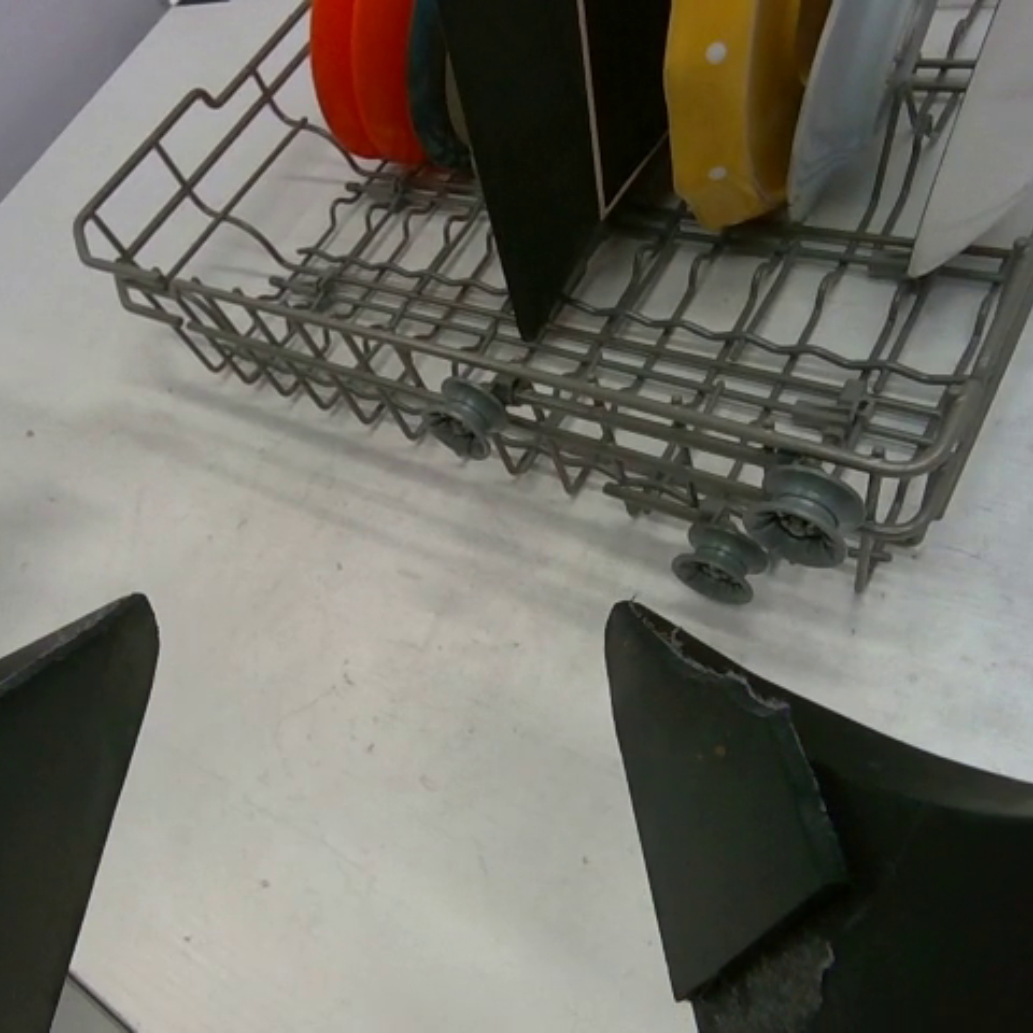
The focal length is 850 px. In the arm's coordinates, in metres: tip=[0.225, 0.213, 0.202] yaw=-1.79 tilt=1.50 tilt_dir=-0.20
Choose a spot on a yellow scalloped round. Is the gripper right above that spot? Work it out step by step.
Yellow scalloped round: at (741, 54)
Spot straight below the gripper: (593, 863)
Offset right in the picture ≈ 0.107 m
Offset up in the picture ≈ 0.227 m
Picture right, in the arm's axes = (cos(yaw), sin(yaw)) = (cos(-1.79), sin(-1.79)) = (-0.217, -0.976)
Picture up, in the arm's axes = (-sin(yaw), cos(yaw)) = (0.976, -0.217)
Move = offset right · picture right + offset up · picture up = 0.107 · (-0.217, -0.976) + 0.227 · (0.976, -0.217) = (0.198, -0.154) m
New position = tip + move = (0.225, 0.213) + (0.198, -0.154) = (0.423, 0.059) m
Distance to move = √(0.198² + (-0.154)²) = 0.251 m
Lined up (within 0.02 m)? 0.251 ≥ 0.02, so no
